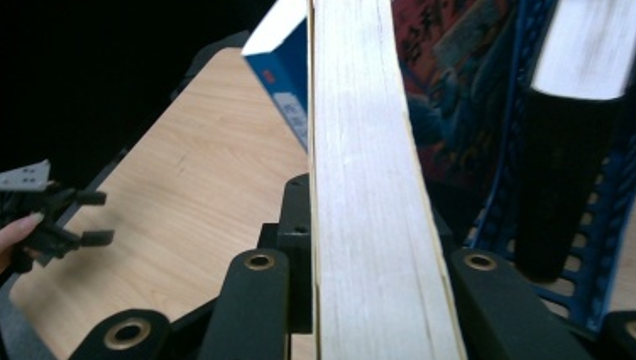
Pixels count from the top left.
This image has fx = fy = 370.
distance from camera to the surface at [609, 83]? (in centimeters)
Estimated at 16.7 cm.
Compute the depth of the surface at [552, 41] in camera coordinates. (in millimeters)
About 196 mm from the camera.
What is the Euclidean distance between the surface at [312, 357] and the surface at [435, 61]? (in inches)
Straight line: 11.3 in.
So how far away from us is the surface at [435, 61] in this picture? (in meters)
The depth is 0.261 m.
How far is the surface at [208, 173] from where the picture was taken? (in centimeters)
Roughly 57.0 cm from the viewpoint.
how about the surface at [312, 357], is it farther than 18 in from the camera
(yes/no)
no
